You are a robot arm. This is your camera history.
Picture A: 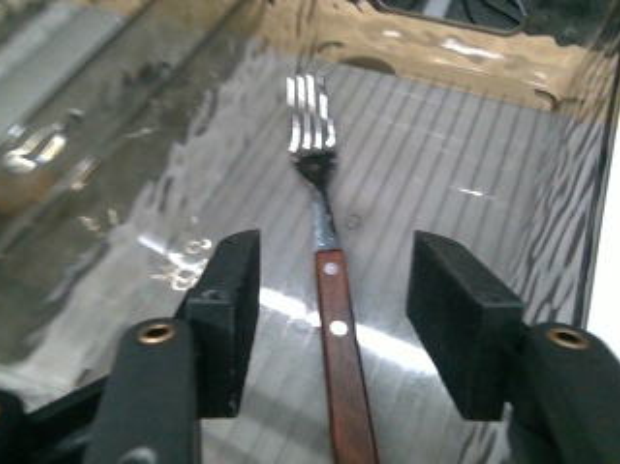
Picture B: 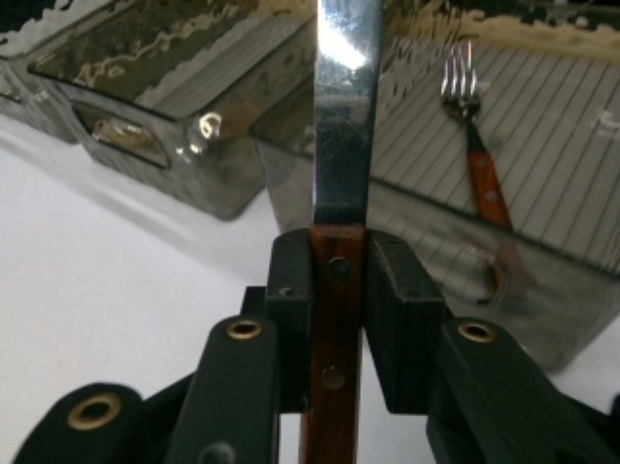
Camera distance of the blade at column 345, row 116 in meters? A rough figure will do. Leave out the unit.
0.08
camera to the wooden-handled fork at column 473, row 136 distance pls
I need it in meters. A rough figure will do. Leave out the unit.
0.27
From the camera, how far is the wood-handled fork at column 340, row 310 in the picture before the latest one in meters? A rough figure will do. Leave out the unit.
0.17
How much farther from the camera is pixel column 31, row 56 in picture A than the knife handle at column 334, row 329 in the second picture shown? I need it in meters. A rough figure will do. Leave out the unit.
0.20
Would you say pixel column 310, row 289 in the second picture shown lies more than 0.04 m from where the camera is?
Yes.
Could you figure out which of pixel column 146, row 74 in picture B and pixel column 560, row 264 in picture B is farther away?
pixel column 146, row 74 in picture B
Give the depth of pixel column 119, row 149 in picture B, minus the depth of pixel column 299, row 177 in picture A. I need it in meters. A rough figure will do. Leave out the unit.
0.04
